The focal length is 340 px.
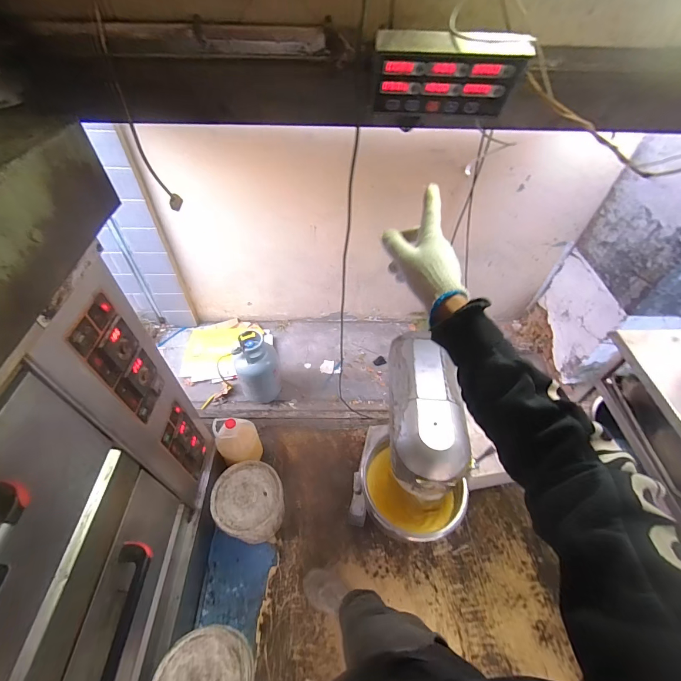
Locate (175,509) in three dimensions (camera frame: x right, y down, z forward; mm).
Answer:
(-527, 541, 1078)

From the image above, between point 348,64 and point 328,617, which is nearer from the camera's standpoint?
point 348,64

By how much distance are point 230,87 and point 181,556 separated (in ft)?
4.23

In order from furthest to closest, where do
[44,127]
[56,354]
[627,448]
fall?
[627,448], [56,354], [44,127]

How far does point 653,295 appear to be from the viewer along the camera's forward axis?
2039 millimetres

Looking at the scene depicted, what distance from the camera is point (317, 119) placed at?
24.66 inches

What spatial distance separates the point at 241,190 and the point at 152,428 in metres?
1.83

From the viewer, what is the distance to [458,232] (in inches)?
91.18

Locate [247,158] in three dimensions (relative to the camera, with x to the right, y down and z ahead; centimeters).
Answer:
(-58.3, -113.2, 210.1)

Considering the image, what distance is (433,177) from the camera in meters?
2.11

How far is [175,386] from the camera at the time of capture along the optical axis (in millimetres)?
1062

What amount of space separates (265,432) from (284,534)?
17.21 inches

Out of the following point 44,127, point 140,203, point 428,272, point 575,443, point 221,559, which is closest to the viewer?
point 575,443

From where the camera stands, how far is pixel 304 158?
2.13 metres

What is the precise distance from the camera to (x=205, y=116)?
626 mm

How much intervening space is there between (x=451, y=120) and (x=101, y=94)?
0.60m

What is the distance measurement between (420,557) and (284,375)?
1.62 metres

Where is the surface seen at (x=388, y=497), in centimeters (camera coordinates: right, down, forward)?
(17.0, 55.5, 119.2)

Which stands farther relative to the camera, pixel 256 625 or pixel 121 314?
pixel 256 625

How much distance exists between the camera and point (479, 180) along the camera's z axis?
2.05 m

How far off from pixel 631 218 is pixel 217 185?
2.60 m

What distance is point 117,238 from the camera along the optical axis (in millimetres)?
2253

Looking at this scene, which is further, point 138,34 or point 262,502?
point 262,502
